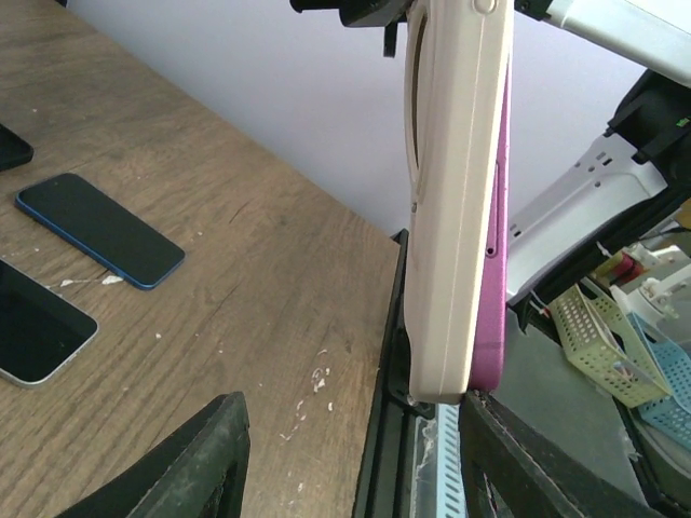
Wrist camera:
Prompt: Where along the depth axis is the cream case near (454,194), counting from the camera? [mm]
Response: 83 millimetres, roughly.

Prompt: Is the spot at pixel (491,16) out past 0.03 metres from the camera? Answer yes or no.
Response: yes

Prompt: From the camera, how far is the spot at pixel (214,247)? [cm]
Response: Looks like 49.4 centimetres.

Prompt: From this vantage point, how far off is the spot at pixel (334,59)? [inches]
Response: About 27.2 inches from the camera.

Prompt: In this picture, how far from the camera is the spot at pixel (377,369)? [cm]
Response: Maybe 51.3 centimetres.

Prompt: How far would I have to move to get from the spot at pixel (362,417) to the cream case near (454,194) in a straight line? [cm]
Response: approx 40.5 centimetres

